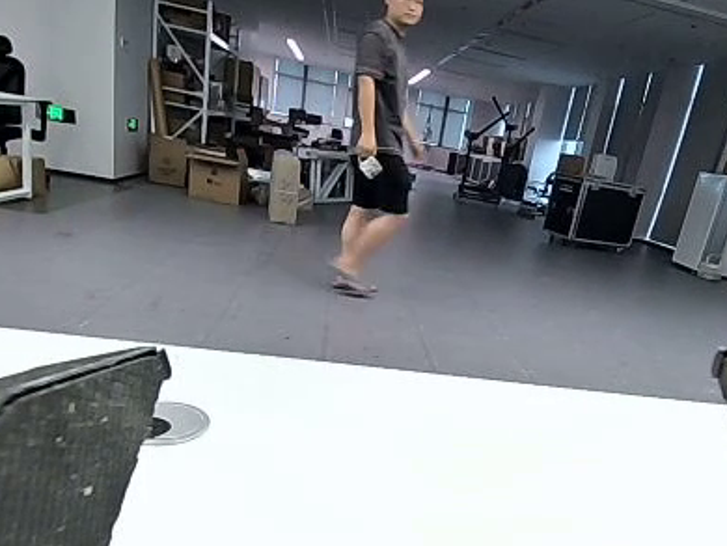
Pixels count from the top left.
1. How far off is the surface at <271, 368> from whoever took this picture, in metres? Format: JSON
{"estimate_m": 0.499}
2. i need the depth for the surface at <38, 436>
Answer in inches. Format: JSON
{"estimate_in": 2.8}
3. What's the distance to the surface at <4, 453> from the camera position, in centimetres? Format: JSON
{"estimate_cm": 6.7}
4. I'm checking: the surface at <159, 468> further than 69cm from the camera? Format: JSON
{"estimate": false}
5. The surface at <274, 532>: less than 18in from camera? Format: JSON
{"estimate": true}
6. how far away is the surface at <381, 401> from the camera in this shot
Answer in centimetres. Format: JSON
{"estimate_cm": 46.0}
